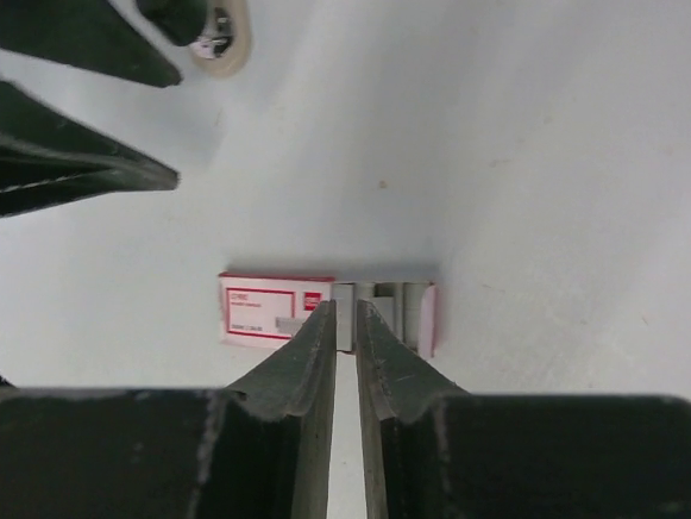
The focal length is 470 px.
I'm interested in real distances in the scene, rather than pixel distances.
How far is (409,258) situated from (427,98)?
84mm

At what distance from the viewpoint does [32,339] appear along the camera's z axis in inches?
12.82

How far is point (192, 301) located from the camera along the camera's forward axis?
28.6 centimetres

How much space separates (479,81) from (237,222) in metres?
0.153

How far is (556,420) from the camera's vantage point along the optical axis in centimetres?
3.3

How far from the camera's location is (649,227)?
0.215m

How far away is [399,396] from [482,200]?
17.9 centimetres

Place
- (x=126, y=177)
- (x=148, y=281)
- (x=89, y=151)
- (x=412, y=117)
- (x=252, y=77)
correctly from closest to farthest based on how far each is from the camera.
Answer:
1. (x=89, y=151)
2. (x=126, y=177)
3. (x=412, y=117)
4. (x=252, y=77)
5. (x=148, y=281)

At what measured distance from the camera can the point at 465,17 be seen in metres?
0.230

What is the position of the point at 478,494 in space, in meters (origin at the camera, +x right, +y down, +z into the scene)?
(0.010, 0.017, 0.033)

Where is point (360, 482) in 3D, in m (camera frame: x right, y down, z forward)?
(0.009, 0.127, 0.264)

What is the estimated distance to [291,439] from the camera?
5.9 cm

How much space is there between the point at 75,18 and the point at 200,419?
0.701 ft

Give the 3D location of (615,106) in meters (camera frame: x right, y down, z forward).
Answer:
(0.127, -0.072, 0.215)

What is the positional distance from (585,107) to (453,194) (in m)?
0.073

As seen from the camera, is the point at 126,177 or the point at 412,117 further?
the point at 412,117

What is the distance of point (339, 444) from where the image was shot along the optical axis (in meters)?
0.266

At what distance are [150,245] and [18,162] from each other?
0.118 m

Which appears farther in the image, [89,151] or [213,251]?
[213,251]

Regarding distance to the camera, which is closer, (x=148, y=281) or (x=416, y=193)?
(x=416, y=193)

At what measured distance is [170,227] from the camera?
287 millimetres

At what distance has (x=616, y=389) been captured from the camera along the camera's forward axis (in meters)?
0.224

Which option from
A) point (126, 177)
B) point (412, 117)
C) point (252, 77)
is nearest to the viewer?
point (126, 177)
